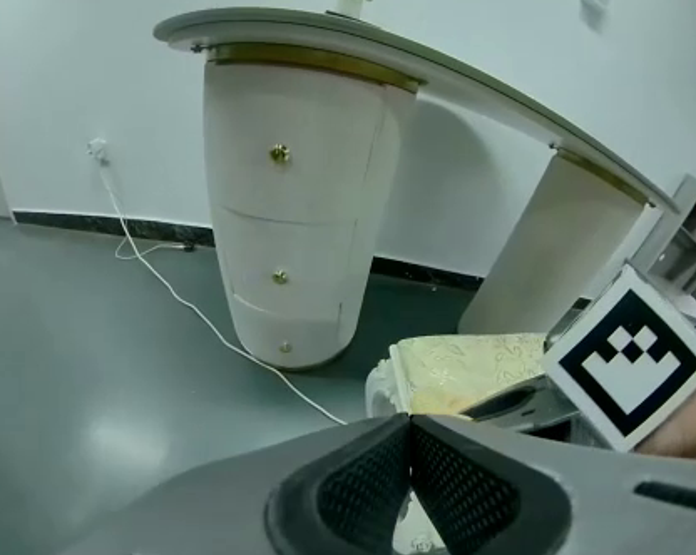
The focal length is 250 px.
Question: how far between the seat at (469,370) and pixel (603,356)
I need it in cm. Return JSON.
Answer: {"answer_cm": 23.7}

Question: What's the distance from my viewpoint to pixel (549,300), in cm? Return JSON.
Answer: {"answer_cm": 55.8}

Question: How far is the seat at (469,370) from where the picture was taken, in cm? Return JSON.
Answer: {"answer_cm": 29.0}

